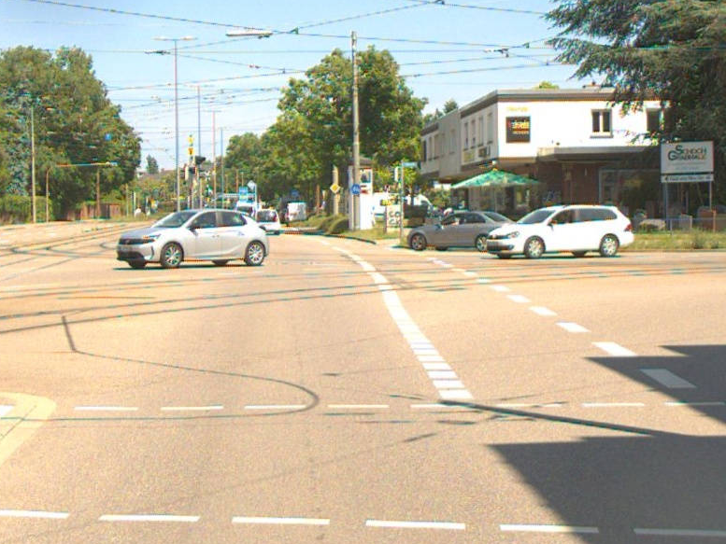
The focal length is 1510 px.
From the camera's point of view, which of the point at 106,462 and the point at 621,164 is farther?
the point at 621,164

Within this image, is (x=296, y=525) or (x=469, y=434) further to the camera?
(x=469, y=434)

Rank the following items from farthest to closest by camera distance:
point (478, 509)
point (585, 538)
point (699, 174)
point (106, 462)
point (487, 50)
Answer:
point (699, 174) → point (487, 50) → point (106, 462) → point (478, 509) → point (585, 538)

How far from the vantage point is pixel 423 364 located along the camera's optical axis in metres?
14.8

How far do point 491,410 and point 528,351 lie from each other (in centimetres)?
447

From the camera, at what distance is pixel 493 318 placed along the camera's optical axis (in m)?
20.7

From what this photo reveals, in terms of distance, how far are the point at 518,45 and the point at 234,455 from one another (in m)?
29.6

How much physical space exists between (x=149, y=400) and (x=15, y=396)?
1.11 meters

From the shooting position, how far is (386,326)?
1962cm

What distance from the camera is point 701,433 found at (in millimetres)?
10434

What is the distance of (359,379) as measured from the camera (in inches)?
538

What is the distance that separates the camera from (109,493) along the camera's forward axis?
828 centimetres

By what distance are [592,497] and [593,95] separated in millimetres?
70330

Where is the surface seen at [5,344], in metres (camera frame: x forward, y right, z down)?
(17.07, -4.06, 0.79)

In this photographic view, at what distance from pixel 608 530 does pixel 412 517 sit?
97cm

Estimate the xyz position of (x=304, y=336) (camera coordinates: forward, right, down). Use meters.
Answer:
(18.00, -0.70, 0.73)

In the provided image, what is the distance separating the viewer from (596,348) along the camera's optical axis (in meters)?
16.5

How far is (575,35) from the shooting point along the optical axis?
67.2 meters

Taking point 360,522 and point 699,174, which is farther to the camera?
point 699,174

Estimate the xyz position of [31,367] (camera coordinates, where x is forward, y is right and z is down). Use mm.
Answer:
(14729, -3253, 888)

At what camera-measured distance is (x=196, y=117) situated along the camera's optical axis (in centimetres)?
6527

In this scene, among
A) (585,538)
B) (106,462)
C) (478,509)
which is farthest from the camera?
(106,462)

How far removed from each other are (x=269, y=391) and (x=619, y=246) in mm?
32813
